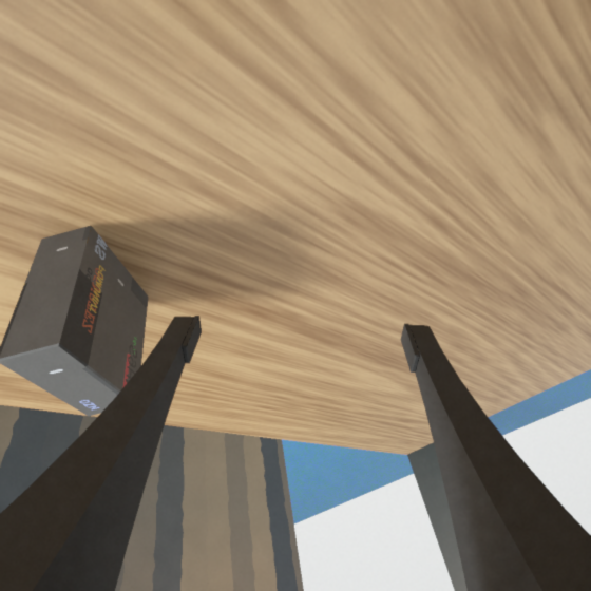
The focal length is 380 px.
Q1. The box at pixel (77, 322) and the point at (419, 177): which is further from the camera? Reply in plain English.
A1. Between the box at pixel (77, 322) and the point at (419, 177), the greater distance from the camera belongs to the point at (419, 177).

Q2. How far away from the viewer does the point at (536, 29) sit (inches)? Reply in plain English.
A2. From the viewpoint of this photo, the point at (536, 29) is 7.1 in away.

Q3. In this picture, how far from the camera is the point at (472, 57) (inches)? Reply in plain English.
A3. The distance from the camera to the point at (472, 57) is 7.2 in.

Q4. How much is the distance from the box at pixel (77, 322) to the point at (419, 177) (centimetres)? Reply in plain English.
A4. In the real scene, the box at pixel (77, 322) and the point at (419, 177) are separated by 20.5 cm, point to point.

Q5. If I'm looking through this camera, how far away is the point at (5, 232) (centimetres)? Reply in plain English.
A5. Relative to the camera, the point at (5, 232) sits at a depth of 21.3 cm.

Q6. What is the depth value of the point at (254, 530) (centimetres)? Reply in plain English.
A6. Looking through the camera, the point at (254, 530) is about 79.9 cm away.

